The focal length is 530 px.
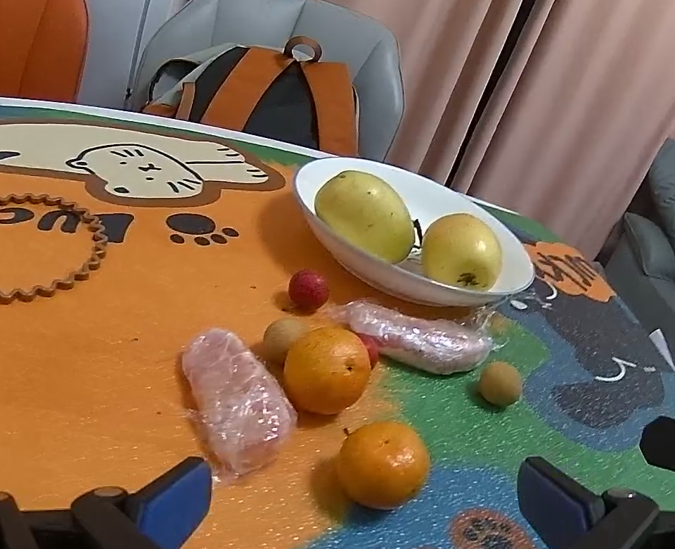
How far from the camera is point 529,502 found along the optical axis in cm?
12.0

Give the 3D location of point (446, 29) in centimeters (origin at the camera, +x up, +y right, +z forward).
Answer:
(80.3, 33.7, 154.0)

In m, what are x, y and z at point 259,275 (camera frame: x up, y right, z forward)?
(0.000, -0.052, 0.350)

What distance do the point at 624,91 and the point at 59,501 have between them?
6.795 ft

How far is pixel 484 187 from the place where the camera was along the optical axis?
1.83 m

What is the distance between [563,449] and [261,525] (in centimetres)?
20.1

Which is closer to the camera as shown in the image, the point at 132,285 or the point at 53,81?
the point at 132,285

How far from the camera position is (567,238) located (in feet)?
6.75

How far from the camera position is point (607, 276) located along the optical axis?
6.703ft

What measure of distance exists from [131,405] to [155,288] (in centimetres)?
9.6

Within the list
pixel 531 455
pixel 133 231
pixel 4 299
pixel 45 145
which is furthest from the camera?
pixel 45 145

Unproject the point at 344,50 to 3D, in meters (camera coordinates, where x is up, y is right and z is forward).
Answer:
(0.415, 0.008, 0.905)

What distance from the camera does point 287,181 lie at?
1.644 feet

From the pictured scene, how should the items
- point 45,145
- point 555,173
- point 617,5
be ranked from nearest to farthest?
point 45,145 < point 617,5 < point 555,173

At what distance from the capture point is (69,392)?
0.720 feet

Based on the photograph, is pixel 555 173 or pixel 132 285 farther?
pixel 555 173

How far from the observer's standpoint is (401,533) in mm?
212

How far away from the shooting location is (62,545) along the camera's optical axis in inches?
3.07

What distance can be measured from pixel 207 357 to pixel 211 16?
0.82 metres

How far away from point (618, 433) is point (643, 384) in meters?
0.10

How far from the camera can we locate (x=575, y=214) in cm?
198.0

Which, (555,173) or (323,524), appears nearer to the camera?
(323,524)

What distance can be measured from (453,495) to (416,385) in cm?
8.0
